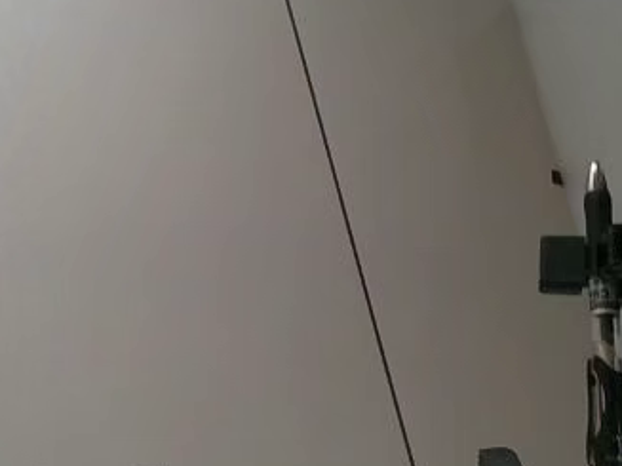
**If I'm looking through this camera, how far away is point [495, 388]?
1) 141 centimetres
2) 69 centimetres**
2)

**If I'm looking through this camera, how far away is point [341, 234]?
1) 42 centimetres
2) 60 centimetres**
2)

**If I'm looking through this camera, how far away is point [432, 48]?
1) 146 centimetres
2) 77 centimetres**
2)

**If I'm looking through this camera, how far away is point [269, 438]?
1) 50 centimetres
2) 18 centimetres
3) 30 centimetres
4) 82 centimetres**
1)

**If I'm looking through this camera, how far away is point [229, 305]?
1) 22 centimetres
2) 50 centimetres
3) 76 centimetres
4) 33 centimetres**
2)

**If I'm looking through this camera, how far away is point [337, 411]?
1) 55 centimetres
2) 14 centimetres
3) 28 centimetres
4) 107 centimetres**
1)

